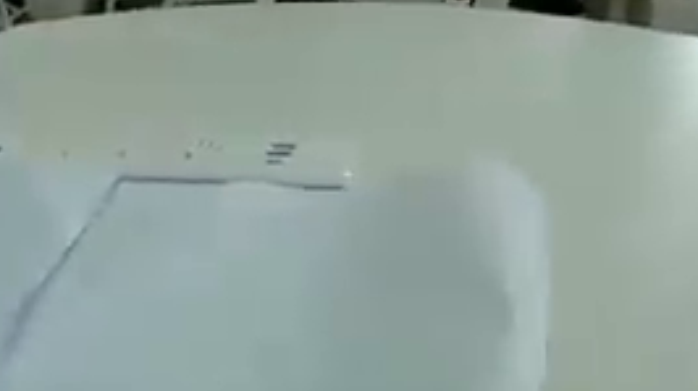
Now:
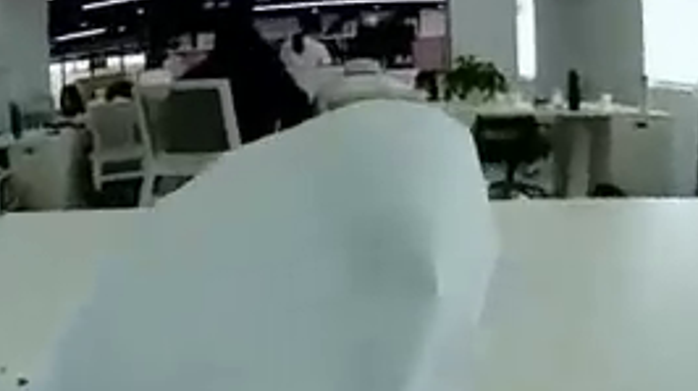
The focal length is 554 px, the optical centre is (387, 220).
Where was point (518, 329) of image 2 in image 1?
[596, 114]
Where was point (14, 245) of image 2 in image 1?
[17, 55]
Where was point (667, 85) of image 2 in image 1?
out of view
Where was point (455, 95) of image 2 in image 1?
out of view
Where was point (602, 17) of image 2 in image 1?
out of view
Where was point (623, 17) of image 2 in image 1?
out of view
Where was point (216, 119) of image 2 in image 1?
out of view
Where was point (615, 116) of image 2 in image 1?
out of view
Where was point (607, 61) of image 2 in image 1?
out of view
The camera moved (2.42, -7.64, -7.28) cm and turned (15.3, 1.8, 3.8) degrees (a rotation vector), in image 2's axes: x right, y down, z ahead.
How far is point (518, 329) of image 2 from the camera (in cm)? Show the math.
In image 1: (596, 114)
Lens distortion: too large to triangulate
Depth: about 45.5 cm
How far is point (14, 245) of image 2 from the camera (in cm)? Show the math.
In image 1: (17, 55)
Lens distortion: too large to triangulate
Depth: about 73.7 cm
